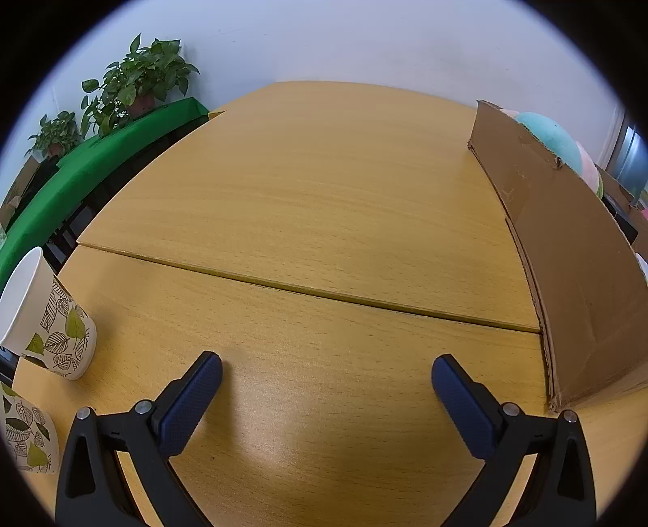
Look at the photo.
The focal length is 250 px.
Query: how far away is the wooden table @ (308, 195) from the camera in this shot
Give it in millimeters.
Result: Estimated at 193 millimeters.
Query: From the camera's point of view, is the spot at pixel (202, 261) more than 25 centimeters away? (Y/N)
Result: N
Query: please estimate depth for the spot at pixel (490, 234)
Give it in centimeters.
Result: Maybe 16.9 centimeters.
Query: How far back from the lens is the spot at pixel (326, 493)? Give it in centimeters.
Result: It's 7.7 centimeters away.
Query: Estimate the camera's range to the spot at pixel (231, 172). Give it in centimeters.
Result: The spot at pixel (231, 172) sits about 22.2 centimeters away.
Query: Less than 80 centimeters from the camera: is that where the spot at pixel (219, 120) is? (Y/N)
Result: Y
